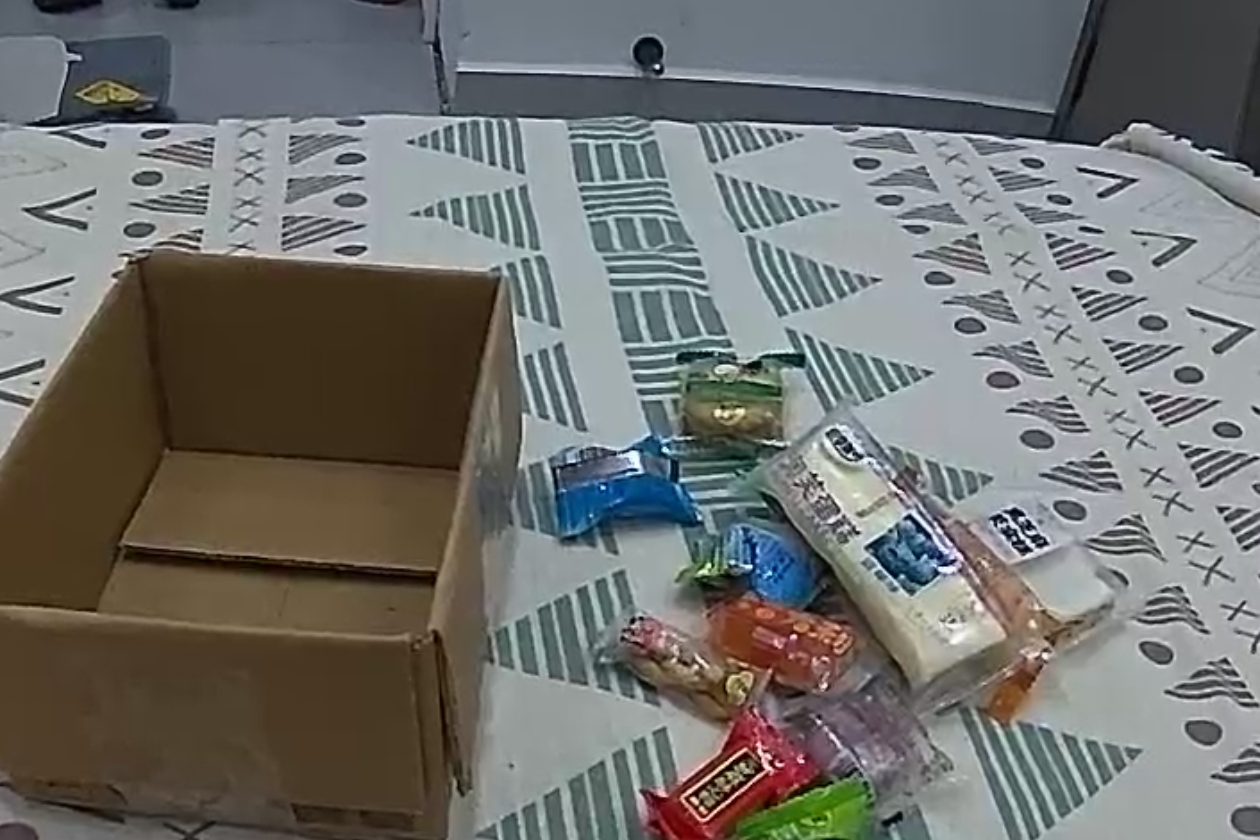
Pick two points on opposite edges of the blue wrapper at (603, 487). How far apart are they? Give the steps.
Real span ~ 5.1 cm
Edge pixels: (554, 493), (677, 480)
Apparent span = sqrt((677 - 554)**2 + (493 - 480)**2) = 124 px
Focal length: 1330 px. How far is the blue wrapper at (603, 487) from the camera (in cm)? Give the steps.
Distance from the camera = focal length * real span / apparent span = 1330 * 5.1 / 124 = 54.7 cm
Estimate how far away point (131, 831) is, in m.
0.42
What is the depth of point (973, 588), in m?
0.49
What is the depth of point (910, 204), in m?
0.78
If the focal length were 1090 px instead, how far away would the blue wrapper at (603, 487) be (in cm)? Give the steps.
Distance from the camera = focal length * real span / apparent span = 1090 * 5.1 / 124 = 44.8 cm
